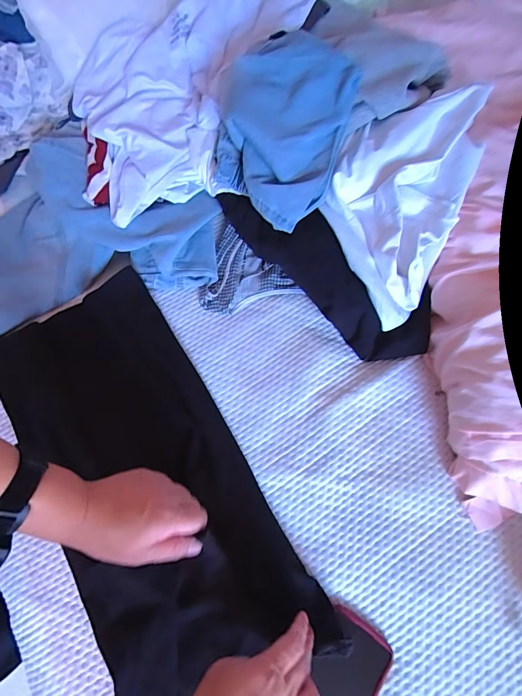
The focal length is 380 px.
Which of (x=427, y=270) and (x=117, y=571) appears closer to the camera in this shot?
(x=117, y=571)

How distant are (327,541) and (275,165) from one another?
475 mm

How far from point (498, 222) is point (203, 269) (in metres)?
0.40

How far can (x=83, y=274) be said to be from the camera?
0.60 metres

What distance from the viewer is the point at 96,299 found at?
588 millimetres

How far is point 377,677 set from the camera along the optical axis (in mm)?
406

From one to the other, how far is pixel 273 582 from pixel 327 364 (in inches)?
10.88

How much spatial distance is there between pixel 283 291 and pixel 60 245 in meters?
0.37

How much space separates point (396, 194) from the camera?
49.7cm

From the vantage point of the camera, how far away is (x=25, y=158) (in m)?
0.67

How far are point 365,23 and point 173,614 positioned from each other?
0.83 m

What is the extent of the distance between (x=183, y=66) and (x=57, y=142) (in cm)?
24.7

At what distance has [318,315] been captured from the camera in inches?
22.12

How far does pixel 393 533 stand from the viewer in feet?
1.50

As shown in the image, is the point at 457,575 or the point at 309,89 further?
the point at 309,89

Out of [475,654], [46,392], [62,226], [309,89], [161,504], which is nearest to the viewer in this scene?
[161,504]

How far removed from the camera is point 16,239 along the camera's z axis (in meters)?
0.63

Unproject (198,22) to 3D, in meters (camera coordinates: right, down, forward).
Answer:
(-0.100, -0.527, 0.611)

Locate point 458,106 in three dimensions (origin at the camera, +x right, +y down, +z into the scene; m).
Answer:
(0.267, -0.326, 0.510)

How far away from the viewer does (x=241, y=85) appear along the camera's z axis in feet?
1.72

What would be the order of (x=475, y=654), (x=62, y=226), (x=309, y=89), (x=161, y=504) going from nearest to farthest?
(x=161, y=504), (x=475, y=654), (x=309, y=89), (x=62, y=226)

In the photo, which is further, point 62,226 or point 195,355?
point 62,226

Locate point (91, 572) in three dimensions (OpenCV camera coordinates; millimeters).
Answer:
(-195, 258, 434)
